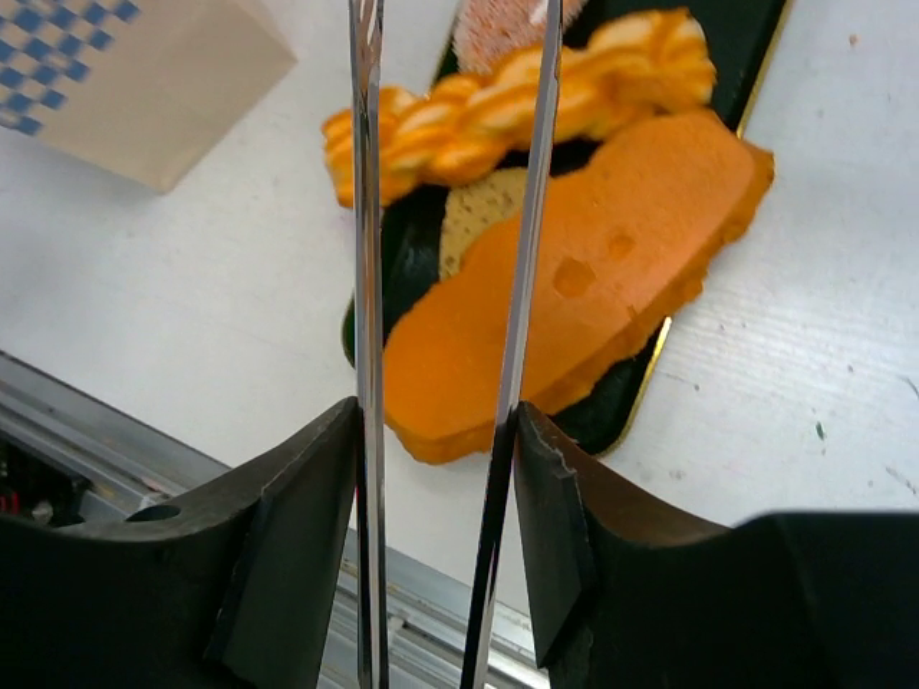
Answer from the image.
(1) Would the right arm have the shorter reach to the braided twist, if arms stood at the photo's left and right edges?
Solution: yes
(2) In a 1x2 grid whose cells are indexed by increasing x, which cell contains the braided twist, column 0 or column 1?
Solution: column 1
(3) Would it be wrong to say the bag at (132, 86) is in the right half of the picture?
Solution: yes
